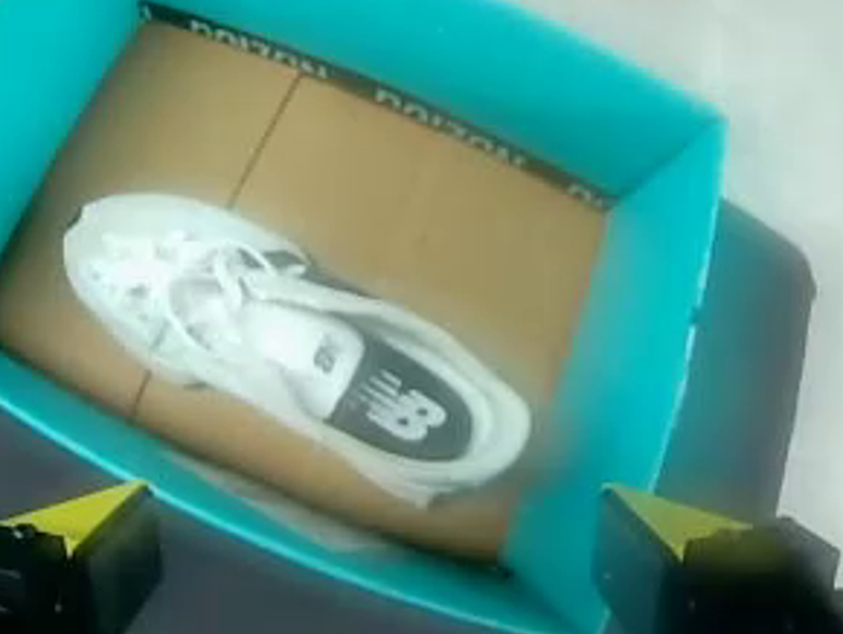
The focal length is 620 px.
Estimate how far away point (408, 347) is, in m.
0.340
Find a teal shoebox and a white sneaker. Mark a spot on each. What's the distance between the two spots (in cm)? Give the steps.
Teal shoebox: at (382, 18), depth ≈ 34.9 cm
White sneaker: at (219, 306), depth ≈ 30.7 cm
Offset in the image plane ≈ 18.9 cm
Depth offset = 34.9 − 30.7 = 4.2 cm
Straight-line distance = √(offset in the image plane² + depth offset²) = √(18.9² + 4.2²) = 19.4 cm
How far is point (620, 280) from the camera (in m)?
0.374
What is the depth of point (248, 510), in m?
0.264
